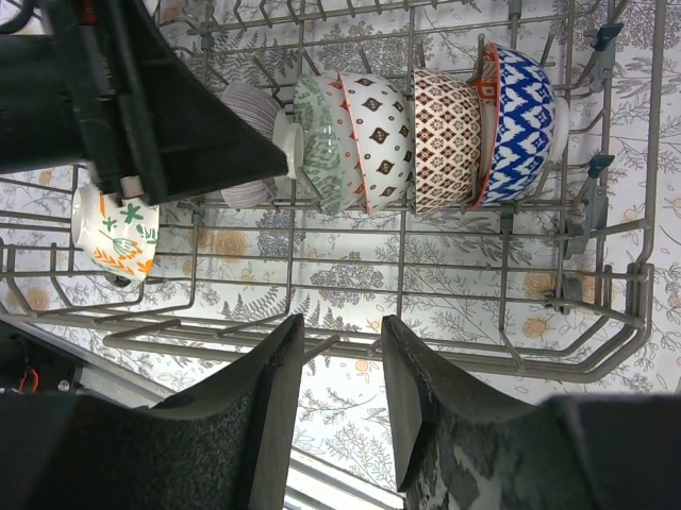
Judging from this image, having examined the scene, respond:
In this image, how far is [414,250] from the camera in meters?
0.408

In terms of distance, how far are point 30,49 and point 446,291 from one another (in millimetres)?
343

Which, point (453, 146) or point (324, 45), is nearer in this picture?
point (453, 146)

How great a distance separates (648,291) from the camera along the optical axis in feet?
0.711

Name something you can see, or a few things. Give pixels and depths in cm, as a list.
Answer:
- blue-and-white bowl (521, 121): 25.3 cm

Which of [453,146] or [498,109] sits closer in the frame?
[498,109]

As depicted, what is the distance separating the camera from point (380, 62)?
42.2cm

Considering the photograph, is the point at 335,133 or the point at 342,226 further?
the point at 342,226

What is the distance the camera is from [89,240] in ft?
1.206

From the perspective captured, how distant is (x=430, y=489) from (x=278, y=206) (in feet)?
1.235

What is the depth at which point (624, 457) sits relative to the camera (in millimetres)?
31

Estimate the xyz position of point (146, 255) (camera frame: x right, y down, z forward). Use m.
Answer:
(-0.180, -0.004, 0.377)

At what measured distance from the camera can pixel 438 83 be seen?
28.4 centimetres

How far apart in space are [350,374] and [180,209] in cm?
27.0

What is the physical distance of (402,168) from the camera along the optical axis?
0.999 ft

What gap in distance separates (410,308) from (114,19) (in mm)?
322

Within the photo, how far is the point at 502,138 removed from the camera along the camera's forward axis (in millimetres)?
253

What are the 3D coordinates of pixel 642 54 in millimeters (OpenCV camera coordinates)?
(261, -180, 360)
